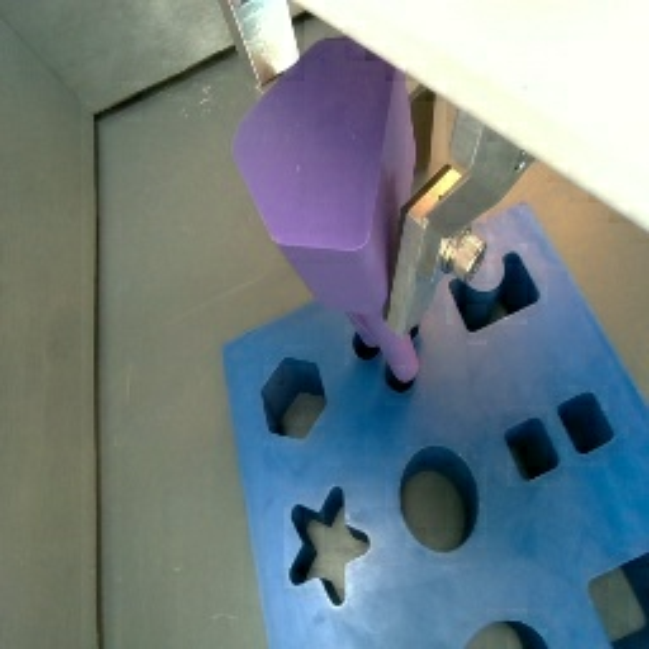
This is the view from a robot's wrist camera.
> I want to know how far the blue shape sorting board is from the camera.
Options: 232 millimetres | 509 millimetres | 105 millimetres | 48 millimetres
232 millimetres
